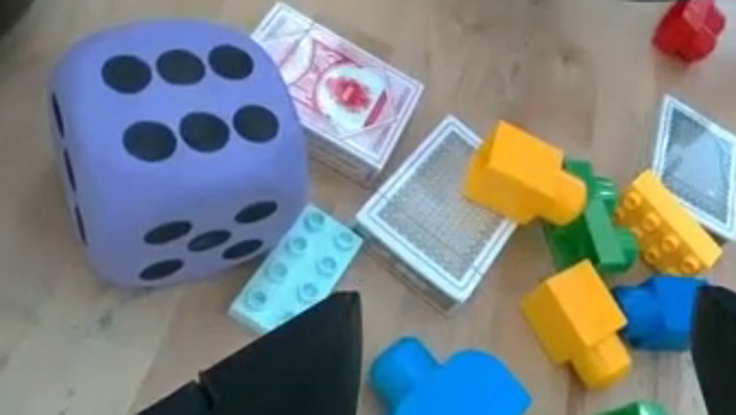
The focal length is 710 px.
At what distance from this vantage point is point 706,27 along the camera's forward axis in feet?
1.643

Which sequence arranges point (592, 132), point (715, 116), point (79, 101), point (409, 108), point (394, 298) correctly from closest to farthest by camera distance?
point (79, 101) < point (394, 298) < point (409, 108) < point (592, 132) < point (715, 116)

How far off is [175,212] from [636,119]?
0.330m

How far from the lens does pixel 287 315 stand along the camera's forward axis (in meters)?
0.311

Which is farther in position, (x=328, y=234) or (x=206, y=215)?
(x=328, y=234)

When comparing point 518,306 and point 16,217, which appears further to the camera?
point 518,306

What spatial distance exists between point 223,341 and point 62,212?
8.6cm

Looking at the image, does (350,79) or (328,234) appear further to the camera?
(350,79)

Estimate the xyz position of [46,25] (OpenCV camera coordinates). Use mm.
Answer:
(-151, -87, 355)

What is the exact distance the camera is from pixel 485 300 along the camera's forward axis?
356mm

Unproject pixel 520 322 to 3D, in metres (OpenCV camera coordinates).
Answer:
(0.079, 0.058, 0.356)

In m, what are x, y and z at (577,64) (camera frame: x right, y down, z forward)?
(0.145, -0.098, 0.471)

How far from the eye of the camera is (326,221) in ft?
1.100

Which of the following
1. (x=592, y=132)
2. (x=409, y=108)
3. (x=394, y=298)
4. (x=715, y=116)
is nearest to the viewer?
(x=394, y=298)

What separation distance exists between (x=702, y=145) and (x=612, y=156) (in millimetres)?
65

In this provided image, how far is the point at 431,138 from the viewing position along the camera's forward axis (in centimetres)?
37.0

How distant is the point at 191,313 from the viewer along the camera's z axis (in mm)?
307

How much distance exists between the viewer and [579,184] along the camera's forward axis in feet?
1.150

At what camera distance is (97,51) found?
0.262m

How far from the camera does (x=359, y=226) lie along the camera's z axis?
337 mm

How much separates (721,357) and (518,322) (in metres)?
0.270

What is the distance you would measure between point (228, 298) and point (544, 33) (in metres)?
0.289

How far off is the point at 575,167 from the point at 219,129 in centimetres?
20.0
